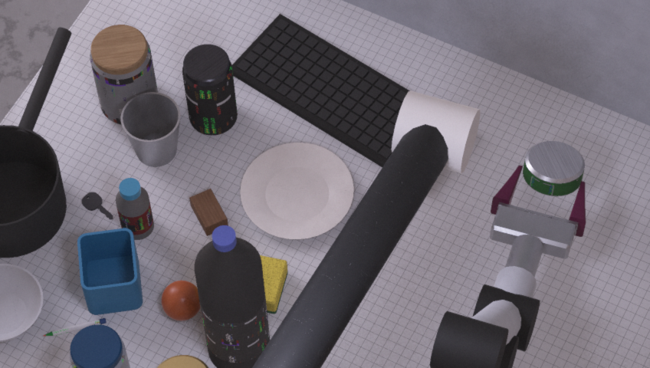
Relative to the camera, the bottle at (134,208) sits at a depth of nine feet.
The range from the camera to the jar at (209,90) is nine feet.
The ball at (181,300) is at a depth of nine feet.
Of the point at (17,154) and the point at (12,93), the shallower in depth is the point at (17,154).
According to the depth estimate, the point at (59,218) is nine feet from the camera.
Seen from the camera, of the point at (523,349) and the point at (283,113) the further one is the point at (283,113).
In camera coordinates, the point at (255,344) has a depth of nine feet.
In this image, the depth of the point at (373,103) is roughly nine feet.
